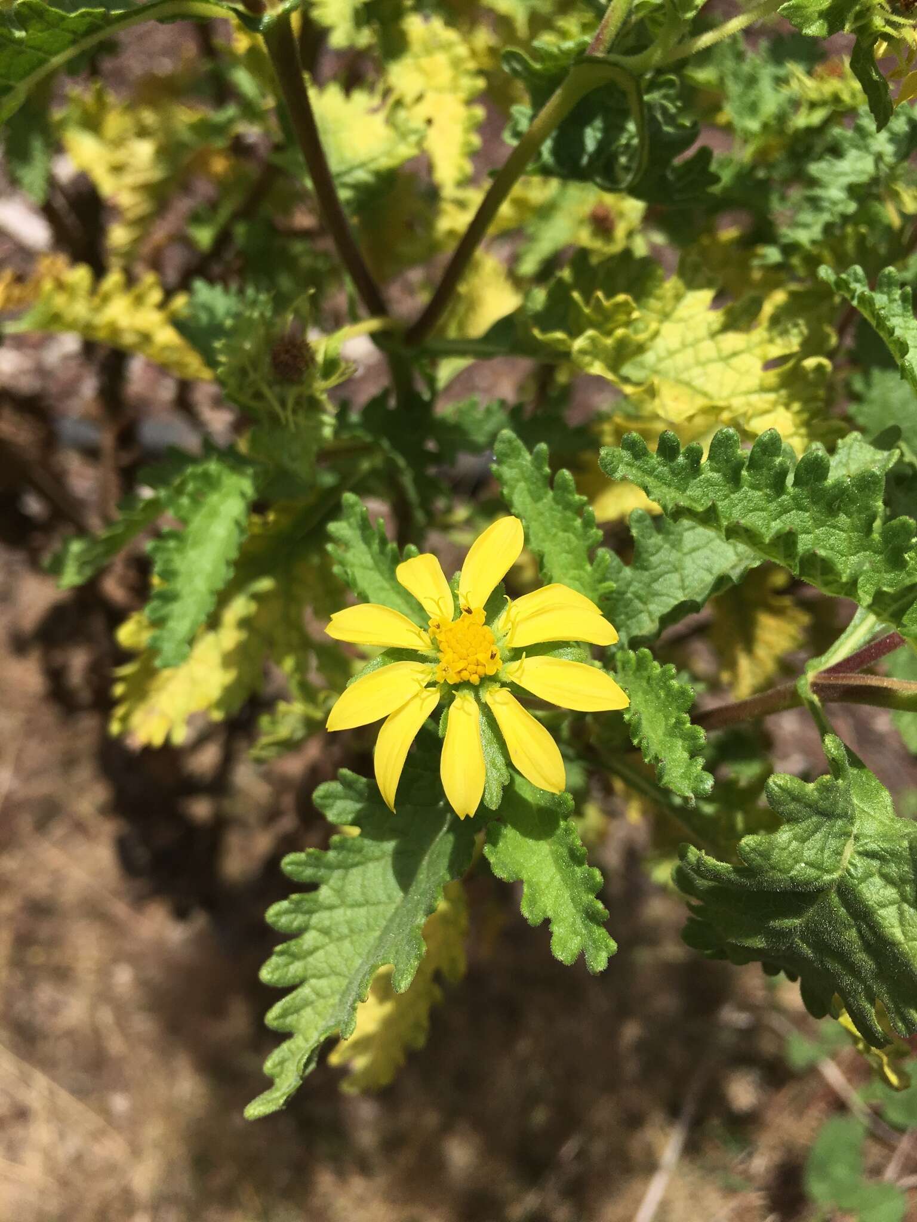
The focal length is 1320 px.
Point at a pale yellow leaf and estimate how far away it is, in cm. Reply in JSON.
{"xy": [409, 1007], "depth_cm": 25.5}
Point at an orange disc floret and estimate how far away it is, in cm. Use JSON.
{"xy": [465, 649], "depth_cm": 18.6}
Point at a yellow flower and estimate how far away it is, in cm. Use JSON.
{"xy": [472, 669], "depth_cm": 18.6}
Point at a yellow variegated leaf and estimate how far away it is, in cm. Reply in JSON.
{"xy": [694, 349], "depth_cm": 23.3}
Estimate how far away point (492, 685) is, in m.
0.188
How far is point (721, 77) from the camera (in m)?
0.254
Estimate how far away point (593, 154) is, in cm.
22.3
